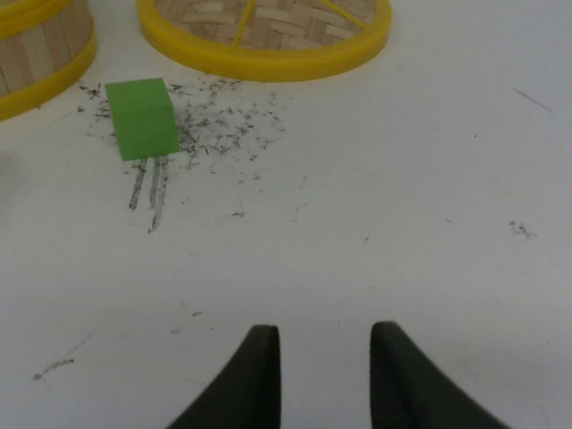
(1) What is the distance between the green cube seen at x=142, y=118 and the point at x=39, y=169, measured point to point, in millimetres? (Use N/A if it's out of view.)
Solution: About 69 mm.
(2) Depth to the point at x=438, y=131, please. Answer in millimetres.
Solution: About 371 mm.
